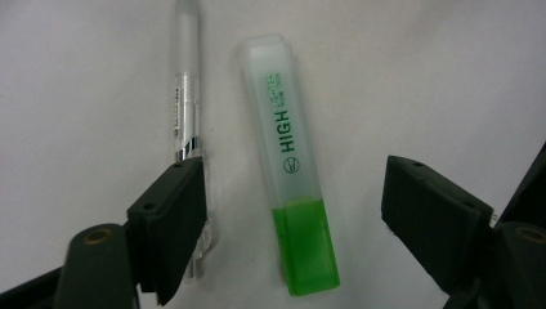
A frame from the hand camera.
How far into the scene is the frosted cap @ (290,160), counting from the camera?
12.5 centimeters
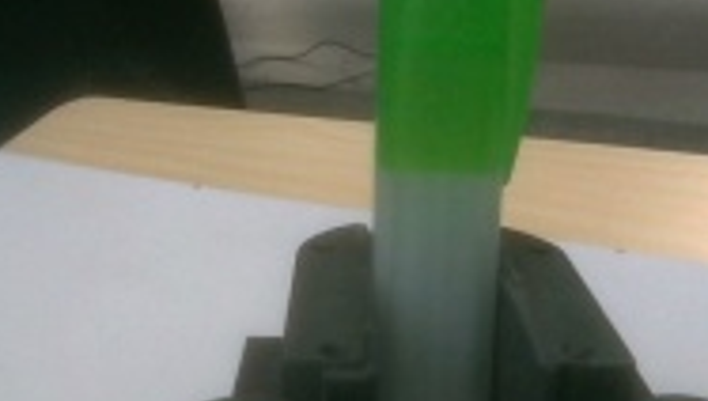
How far into the scene is the spot at (649,69), counting from the camera?
174.8 centimeters
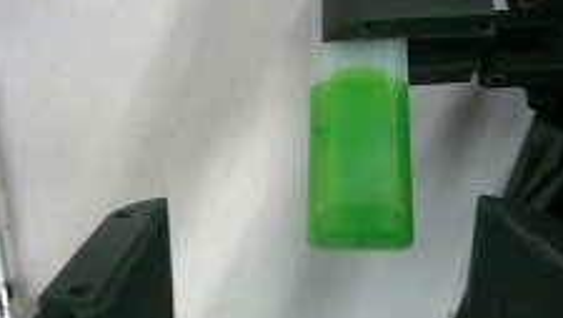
How far into the scene is the green cap @ (359,166), counting from the camera?
13.6 centimeters
